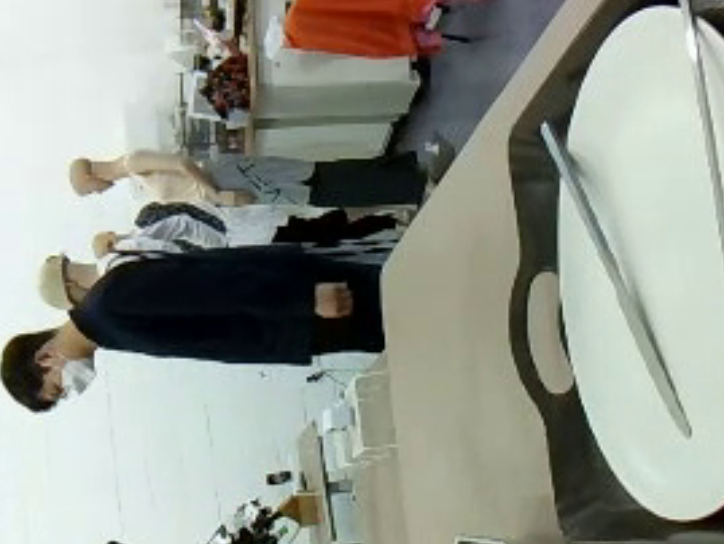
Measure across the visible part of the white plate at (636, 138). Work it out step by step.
Actual span ≈ 25.4 cm
Opposite edges: (663, 9), (691, 517)
Span in the image = √((691 - 663)² + (517 - 9)²) = 509 px
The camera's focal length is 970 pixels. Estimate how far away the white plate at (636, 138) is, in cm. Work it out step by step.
Depth = focal length × actual span / span in the image = 970 × 25.4 / 509 = 48.4 cm
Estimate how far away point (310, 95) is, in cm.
403.1
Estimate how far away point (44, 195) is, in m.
4.20
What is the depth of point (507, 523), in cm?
86.6
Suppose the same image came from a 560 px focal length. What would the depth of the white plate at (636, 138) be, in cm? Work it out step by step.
Depth = focal length × actual span / span in the image = 560 × 25.4 / 509 = 27.9 cm
